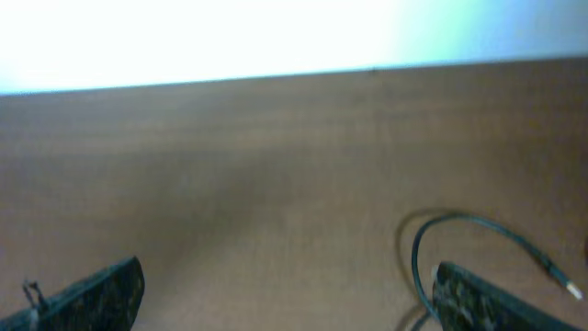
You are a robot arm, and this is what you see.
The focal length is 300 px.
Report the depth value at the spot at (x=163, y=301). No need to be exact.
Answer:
32 cm.
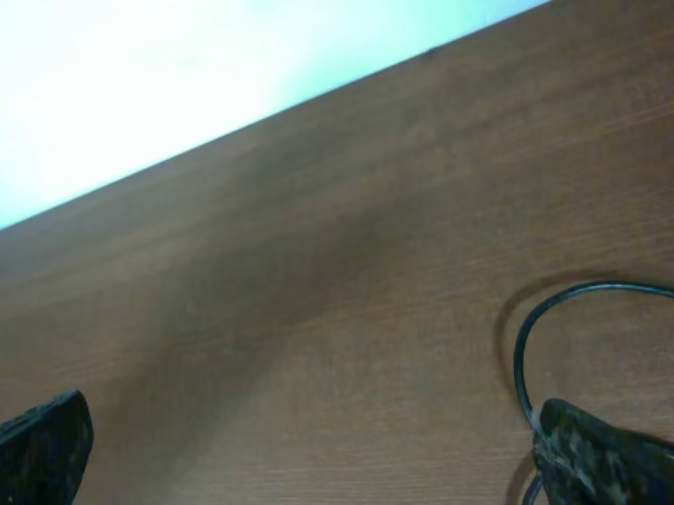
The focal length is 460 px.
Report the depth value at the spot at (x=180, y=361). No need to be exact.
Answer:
42 cm.
